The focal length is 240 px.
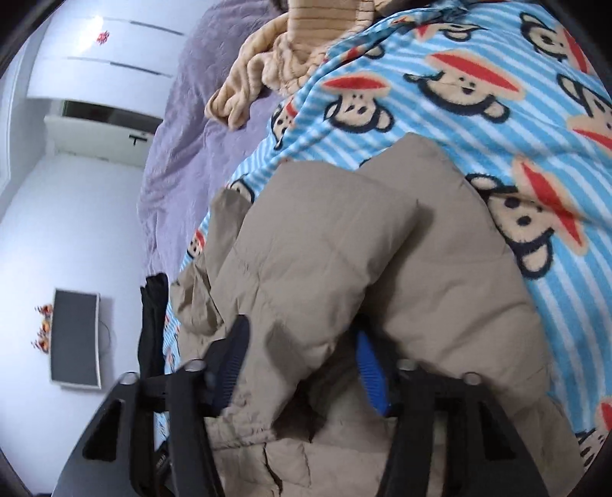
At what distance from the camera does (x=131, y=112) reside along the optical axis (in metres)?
1.307

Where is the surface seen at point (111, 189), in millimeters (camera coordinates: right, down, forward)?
(-2009, -764, 1834)

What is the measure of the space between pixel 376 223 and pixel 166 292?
692mm

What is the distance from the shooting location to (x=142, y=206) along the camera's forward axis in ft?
2.768

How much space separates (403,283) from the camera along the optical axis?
104 mm

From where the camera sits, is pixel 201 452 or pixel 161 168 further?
pixel 161 168

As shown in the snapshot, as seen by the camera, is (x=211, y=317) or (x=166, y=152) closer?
(x=211, y=317)

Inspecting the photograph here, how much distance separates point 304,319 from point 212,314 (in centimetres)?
21.5

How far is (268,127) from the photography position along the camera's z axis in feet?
0.976

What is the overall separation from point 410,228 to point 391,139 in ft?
0.361

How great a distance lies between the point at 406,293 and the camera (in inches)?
4.05

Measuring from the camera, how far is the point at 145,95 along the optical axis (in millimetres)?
1235

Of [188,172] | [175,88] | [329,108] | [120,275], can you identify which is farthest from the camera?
[120,275]

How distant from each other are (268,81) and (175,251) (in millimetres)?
496

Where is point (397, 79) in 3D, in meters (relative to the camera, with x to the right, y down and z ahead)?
(0.075, -0.139, 0.129)

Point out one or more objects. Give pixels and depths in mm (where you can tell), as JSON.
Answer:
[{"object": "puffy sleeve", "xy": [344, 249], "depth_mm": 105}, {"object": "dark screen", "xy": [75, 340]}]

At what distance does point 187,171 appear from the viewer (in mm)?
646

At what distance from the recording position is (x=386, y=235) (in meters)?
0.096
